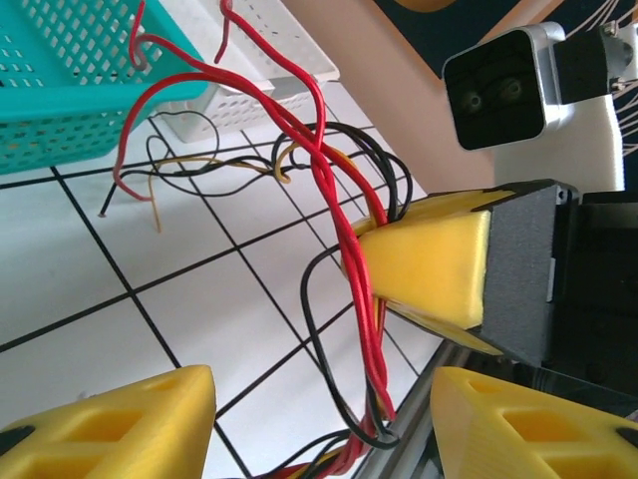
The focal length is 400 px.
Would the white basket located at (233, 110) remain out of reach after the fingertips travel 15 centimeters straight toward it?
A) No
B) Yes

B)

Imagine sliding the teal basket located at (50, 32) to where the white basket located at (233, 110) is: how far left/right, up/down and forward/back does it go, by the camera's axes?
A) 14 centimeters left, 4 centimeters up and 6 centimeters forward
B) 14 centimeters right, 4 centimeters up and 6 centimeters forward
C) 14 centimeters right, 4 centimeters down and 6 centimeters forward
D) 14 centimeters left, 4 centimeters down and 6 centimeters forward

C)

